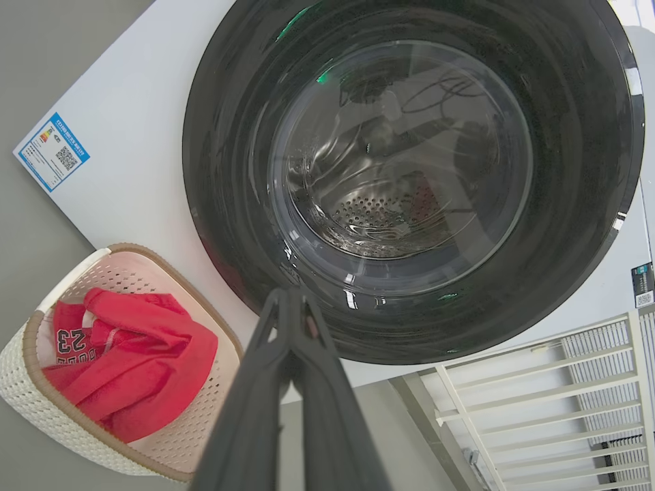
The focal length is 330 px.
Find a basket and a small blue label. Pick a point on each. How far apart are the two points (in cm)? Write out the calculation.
Basket: at (123, 268), depth ≈ 43.9 cm
Small blue label: at (52, 154), depth ≈ 43.5 cm
Offset across the image ≈ 17.9 cm
Depth offset = 43.9 - 43.5 = 0.4 cm
Straight-line distance = sqrt(offset across the image^2 + depth offset^2) = sqrt(17.9^2 + 0.4^2) = 17.9 cm
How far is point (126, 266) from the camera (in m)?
0.44
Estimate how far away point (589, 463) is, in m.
1.29
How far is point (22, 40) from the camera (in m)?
0.53
